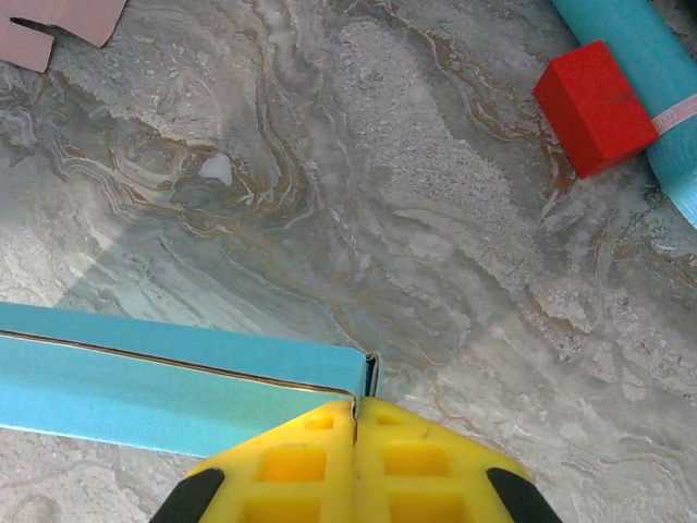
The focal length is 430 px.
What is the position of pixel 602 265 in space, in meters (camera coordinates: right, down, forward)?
(0.136, 0.002, 0.227)

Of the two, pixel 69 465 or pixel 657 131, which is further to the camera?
pixel 69 465

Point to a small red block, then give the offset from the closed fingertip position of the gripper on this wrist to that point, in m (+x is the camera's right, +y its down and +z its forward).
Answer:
[596, 107], offset (0.122, -0.113, 0.117)

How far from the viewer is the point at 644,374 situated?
216mm

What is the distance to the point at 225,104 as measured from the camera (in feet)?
0.86

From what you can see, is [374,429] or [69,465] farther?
[69,465]

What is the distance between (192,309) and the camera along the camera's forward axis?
0.790ft

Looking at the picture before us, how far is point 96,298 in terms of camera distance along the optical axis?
247mm

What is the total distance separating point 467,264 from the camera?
23.3 cm

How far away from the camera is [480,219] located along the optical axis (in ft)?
0.78

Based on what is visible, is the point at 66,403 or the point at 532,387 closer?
the point at 66,403

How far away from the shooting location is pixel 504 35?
254 millimetres

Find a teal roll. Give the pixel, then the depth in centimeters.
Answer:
[655,76], 20.6 centimeters

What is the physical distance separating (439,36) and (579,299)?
17.4 centimetres

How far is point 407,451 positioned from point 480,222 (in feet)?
0.60

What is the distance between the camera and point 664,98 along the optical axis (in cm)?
20.3

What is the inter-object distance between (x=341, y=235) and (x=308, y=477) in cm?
17.6

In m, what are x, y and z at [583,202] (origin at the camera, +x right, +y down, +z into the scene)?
(0.129, -0.033, 0.233)

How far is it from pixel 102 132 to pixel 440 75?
212 millimetres
